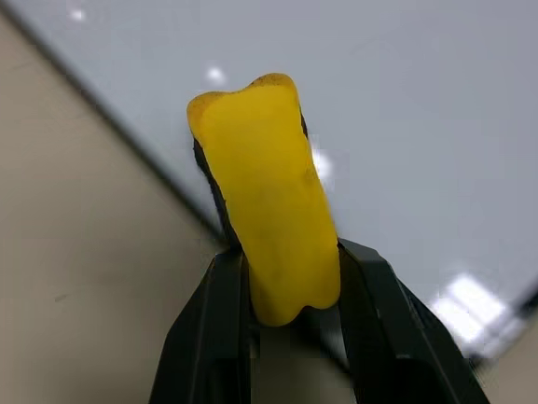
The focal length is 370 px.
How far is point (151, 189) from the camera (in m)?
0.122
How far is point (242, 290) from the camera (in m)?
0.075
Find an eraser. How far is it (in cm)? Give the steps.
Location: (269, 196)
Edges: (237, 90), (299, 312)
Size in the image = √((299 - 237)² + (312 - 90)²) = 230 px
True size ≈ 5.8 cm
Depth = focal length · true size / size in the image = 370 · 5.8 / 230 = 9.3 cm
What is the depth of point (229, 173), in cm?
9.2
